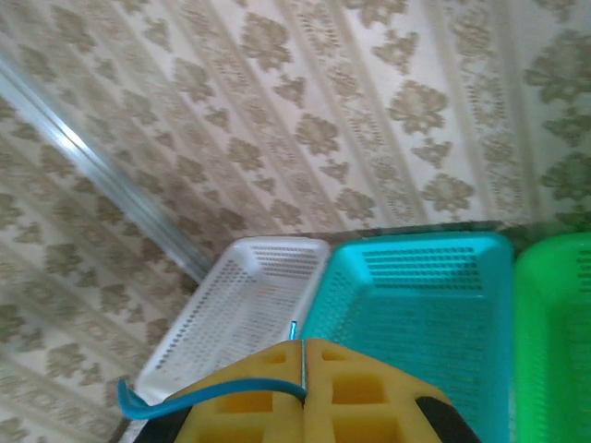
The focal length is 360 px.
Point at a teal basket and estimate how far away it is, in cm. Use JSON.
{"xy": [419, 302], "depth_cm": 56.9}
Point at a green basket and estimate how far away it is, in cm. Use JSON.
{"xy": [552, 271], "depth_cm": 43.9}
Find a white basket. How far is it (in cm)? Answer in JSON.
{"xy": [259, 288], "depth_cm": 78.5}
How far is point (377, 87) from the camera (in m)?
0.415
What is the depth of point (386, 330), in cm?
56.3
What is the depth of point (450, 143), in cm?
43.2
